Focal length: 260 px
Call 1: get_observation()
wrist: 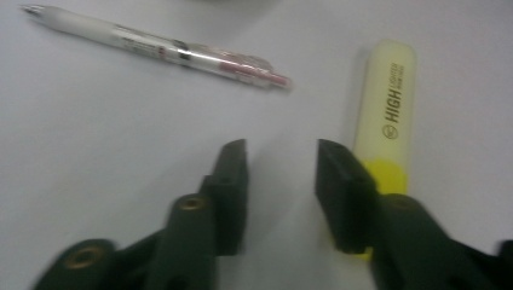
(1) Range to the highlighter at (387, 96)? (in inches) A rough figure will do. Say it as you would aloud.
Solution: Five inches.
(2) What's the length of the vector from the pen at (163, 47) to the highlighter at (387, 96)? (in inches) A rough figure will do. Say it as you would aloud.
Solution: Five inches.
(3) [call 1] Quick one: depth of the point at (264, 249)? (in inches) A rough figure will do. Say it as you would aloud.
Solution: Four inches.
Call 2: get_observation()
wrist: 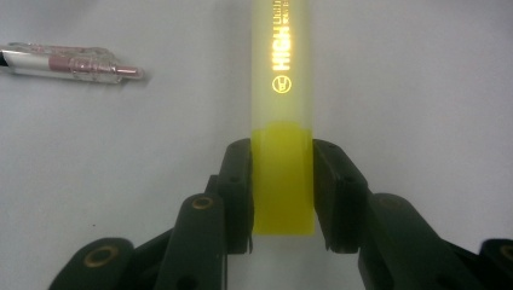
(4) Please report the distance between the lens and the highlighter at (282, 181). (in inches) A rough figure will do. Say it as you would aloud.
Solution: Three inches.
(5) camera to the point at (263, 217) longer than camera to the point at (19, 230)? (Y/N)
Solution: N.
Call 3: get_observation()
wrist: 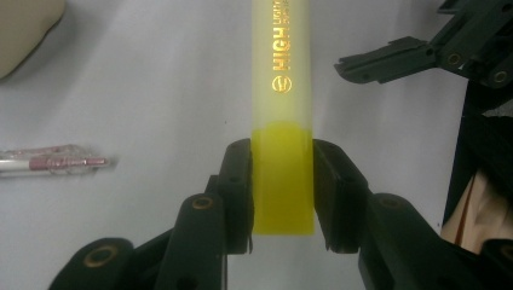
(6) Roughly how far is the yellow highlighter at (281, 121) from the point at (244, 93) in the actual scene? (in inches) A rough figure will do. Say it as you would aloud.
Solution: Four inches.
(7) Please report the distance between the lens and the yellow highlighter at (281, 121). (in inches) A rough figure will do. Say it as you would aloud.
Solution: Three inches.
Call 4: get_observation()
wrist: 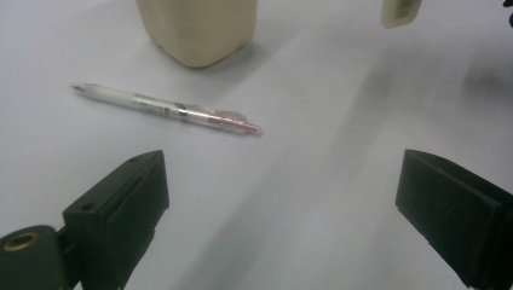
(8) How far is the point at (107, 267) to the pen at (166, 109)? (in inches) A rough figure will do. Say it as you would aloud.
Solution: Six inches.
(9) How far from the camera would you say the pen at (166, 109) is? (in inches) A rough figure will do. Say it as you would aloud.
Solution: Eight inches.
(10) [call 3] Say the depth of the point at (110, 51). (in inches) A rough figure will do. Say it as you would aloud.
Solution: Seven inches.
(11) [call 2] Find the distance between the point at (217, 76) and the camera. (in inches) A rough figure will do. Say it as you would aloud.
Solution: Five inches.
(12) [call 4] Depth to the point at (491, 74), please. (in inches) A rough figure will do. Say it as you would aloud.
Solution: Ten inches.
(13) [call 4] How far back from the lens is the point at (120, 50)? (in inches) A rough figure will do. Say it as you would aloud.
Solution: Nine inches.
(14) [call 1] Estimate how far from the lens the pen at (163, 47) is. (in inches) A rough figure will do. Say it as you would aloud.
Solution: Five inches.
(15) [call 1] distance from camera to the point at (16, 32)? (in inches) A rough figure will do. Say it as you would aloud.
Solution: Six inches.
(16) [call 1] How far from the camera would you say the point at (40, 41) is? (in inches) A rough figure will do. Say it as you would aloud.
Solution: Six inches.
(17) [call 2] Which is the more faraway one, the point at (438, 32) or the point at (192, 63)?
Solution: The point at (438, 32).
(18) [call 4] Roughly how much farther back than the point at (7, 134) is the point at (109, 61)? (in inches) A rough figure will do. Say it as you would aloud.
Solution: Two inches.
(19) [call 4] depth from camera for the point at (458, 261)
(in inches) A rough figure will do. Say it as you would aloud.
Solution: Three inches.
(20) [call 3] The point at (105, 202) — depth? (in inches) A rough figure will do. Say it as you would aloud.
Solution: Six inches.
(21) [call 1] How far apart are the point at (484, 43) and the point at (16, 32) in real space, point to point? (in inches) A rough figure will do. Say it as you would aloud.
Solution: Eleven inches.
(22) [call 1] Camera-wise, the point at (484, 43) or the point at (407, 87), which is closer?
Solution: The point at (407, 87).
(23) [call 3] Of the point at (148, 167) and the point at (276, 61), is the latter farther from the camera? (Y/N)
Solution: N.
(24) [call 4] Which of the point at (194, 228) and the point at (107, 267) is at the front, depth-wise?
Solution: The point at (107, 267).
